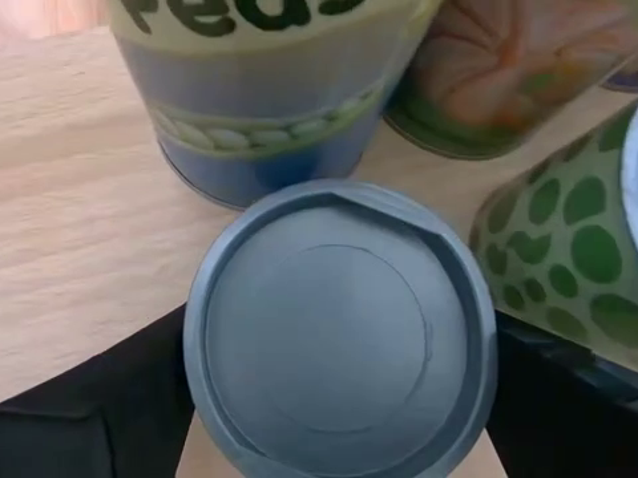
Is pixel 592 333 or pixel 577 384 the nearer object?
pixel 577 384

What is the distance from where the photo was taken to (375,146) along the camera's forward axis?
0.462 feet

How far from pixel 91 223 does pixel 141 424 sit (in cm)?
7.4

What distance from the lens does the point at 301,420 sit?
88 millimetres

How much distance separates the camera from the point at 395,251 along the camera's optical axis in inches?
3.77

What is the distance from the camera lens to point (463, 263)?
0.092m

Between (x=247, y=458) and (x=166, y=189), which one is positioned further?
(x=166, y=189)

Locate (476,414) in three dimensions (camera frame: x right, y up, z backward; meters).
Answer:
(0.031, -0.035, -0.087)

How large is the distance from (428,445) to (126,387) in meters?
0.061

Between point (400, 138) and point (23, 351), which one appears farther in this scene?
point (400, 138)

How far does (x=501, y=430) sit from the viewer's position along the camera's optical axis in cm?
8.8

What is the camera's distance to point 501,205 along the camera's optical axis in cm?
12.5

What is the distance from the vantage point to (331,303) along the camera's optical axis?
0.093 meters

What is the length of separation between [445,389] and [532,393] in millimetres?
19

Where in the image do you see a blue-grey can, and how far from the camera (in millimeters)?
(340, 348), 92 millimeters

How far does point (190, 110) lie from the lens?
0.079 metres

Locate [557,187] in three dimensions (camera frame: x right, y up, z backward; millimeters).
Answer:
(54, 12, -101)

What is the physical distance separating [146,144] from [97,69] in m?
0.031
